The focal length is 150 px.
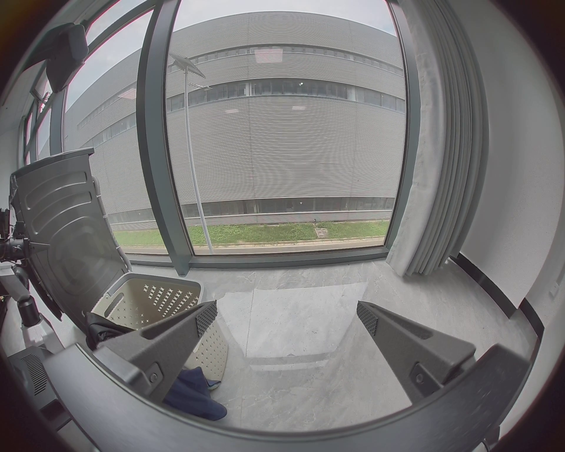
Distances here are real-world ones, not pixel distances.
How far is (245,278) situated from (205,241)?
0.366 metres

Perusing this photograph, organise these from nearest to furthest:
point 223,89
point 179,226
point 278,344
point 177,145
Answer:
point 278,344
point 223,89
point 177,145
point 179,226

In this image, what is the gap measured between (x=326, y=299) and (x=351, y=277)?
242 millimetres

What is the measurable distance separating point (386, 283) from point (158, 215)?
134.3 centimetres

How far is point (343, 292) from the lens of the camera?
75.7 centimetres

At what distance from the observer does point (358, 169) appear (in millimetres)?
808

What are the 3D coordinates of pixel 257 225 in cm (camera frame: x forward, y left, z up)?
(92.8, 15.0, 0.0)

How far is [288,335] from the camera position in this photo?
1.835ft

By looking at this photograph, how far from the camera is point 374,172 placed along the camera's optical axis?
816 mm

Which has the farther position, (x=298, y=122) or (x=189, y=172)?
(x=189, y=172)

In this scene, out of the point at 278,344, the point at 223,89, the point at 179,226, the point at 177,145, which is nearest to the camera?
the point at 278,344

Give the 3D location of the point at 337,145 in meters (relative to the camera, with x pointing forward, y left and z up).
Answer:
(0.745, -0.300, 0.432)

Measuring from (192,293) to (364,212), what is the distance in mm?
1011

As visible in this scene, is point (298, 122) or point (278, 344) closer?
point (278, 344)

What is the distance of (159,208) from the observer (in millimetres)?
670

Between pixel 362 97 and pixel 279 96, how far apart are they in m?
0.455

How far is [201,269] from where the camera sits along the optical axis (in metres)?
0.941

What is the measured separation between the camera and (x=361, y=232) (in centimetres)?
99.3

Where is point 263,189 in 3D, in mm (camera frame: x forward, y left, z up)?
(833, 101, 200)

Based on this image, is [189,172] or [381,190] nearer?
[189,172]

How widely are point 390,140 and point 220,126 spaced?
3.166 feet

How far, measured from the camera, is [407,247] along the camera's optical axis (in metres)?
0.721

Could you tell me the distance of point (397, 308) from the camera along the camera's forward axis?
0.611 m
